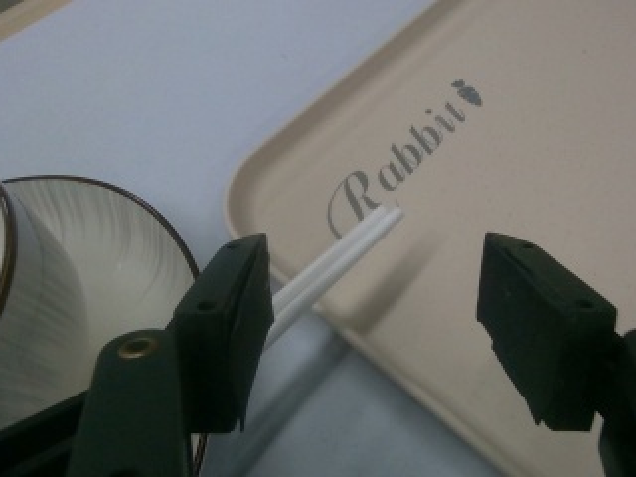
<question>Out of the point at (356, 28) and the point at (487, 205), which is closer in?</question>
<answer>The point at (487, 205).</answer>
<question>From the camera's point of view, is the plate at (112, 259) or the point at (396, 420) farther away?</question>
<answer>The plate at (112, 259).</answer>
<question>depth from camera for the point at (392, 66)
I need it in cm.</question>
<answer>About 22 centimeters.</answer>
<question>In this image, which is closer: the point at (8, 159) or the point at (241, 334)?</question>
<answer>The point at (241, 334).</answer>
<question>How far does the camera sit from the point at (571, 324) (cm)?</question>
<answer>About 7 centimeters.</answer>
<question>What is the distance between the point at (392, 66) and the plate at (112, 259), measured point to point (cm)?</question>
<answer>About 16 centimeters.</answer>
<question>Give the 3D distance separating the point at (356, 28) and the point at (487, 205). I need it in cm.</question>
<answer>About 14 centimeters.</answer>
